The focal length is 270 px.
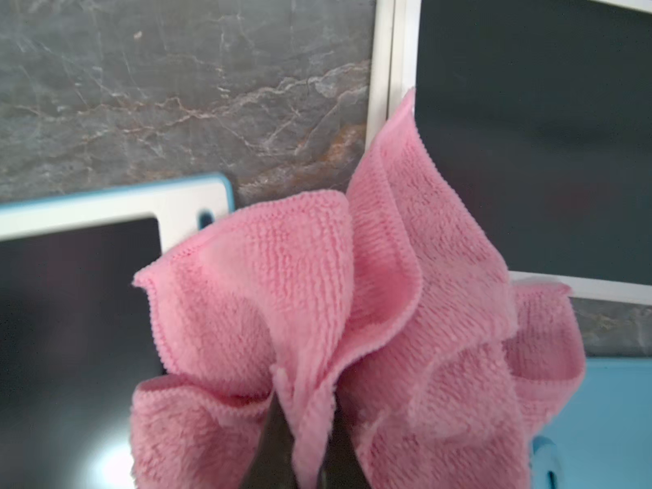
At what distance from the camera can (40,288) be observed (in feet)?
0.310

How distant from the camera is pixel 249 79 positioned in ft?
0.396

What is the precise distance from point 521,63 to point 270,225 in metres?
0.154

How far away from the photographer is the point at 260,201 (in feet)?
0.375

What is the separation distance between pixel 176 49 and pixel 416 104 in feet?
0.368

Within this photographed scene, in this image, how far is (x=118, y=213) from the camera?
10.3 cm

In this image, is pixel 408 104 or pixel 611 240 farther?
pixel 611 240

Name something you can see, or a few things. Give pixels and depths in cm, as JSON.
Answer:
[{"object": "bunched pink cloth", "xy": [300, 296], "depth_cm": 7.7}]

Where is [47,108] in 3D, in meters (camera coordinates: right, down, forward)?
(-0.116, -0.053, 0.104)

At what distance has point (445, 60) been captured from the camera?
0.452 ft

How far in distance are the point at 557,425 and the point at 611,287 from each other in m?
0.064

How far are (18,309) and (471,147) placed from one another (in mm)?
197

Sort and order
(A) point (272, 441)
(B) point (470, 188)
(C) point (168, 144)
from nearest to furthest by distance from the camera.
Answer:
(A) point (272, 441)
(C) point (168, 144)
(B) point (470, 188)

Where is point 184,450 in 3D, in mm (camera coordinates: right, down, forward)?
(-46, 61, 85)

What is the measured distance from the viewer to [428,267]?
0.094 meters

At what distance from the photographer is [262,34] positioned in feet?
0.410

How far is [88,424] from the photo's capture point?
0.306ft

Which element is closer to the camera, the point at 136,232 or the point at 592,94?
the point at 136,232
